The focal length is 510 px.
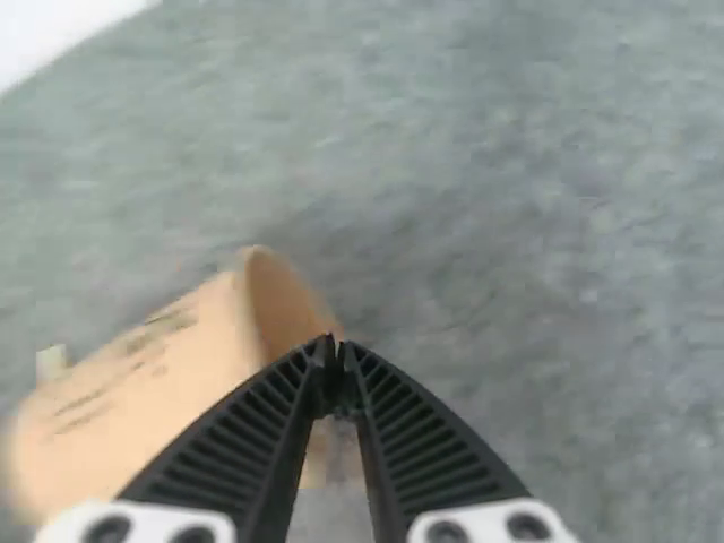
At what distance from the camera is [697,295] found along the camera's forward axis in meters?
0.174

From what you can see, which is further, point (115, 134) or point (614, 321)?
point (115, 134)

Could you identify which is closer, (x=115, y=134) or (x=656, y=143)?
(x=656, y=143)

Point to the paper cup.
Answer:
(171, 362)

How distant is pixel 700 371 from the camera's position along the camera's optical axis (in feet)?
0.552

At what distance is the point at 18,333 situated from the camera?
20.8cm

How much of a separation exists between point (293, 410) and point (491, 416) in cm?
9.3

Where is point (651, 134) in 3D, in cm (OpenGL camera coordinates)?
(10.2, 5.1, -18.8)

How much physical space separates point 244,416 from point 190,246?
12.1cm

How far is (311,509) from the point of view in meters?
0.177

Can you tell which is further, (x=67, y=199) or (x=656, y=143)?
(x=67, y=199)

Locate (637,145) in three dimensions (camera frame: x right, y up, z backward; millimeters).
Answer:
(97, 47, -188)

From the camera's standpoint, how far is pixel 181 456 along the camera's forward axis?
0.088 m

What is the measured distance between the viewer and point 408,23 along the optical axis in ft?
0.690

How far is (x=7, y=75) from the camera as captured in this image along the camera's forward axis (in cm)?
23.1

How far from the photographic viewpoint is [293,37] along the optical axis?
21.6 centimetres

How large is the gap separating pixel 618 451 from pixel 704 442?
0.027m

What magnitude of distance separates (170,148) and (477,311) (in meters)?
0.142
